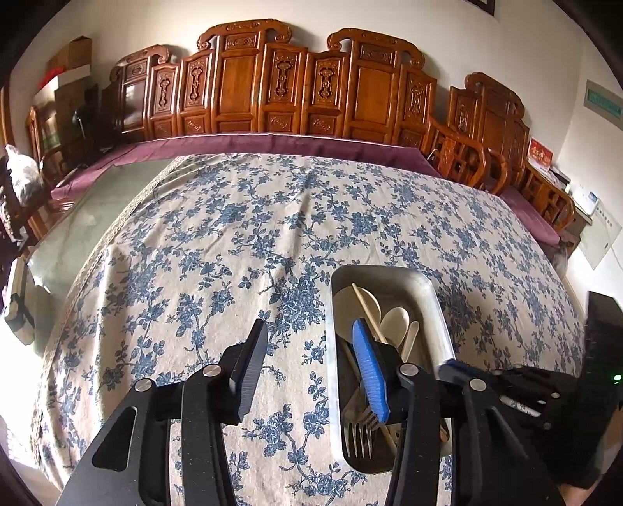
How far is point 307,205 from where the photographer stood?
17.03 inches

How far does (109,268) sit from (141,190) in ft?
0.86

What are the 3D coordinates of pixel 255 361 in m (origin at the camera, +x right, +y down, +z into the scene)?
(-0.024, 0.041, 0.094)

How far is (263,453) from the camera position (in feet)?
0.55

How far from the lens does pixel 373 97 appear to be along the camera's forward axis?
0.98 meters

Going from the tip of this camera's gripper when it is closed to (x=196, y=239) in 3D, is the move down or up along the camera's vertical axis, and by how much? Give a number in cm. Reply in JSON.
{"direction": "up", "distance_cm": 7.4}

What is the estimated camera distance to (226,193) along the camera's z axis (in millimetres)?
445

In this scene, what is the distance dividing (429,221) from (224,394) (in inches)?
19.00

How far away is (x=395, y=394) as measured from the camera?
7.7 centimetres

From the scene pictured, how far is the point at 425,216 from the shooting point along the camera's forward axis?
0.46 metres

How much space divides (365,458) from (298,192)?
440 mm

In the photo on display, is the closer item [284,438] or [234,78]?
[284,438]

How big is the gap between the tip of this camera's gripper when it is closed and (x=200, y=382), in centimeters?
7.1

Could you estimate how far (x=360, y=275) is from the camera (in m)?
0.27

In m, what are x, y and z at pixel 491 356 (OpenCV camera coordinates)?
(0.253, 0.128, 0.246)

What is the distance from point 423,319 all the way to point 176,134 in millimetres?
1467

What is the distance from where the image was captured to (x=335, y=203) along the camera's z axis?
0.45 metres

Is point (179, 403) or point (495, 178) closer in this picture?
point (179, 403)

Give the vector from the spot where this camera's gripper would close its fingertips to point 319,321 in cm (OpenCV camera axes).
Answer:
(1.0, 3.0, 14.3)

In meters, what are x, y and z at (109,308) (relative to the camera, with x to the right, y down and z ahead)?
(-0.272, 0.058, 0.233)

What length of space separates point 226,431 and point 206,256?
234 millimetres

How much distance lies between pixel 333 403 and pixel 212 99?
1.40m

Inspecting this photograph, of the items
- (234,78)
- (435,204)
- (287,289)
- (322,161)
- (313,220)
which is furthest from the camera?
(234,78)

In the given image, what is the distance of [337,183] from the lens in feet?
1.65

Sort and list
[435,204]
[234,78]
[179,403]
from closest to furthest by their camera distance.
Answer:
[179,403] → [435,204] → [234,78]

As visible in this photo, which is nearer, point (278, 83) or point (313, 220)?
point (313, 220)

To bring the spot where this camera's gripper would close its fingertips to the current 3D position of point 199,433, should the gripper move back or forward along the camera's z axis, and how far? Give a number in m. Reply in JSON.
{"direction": "back", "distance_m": 0.080}
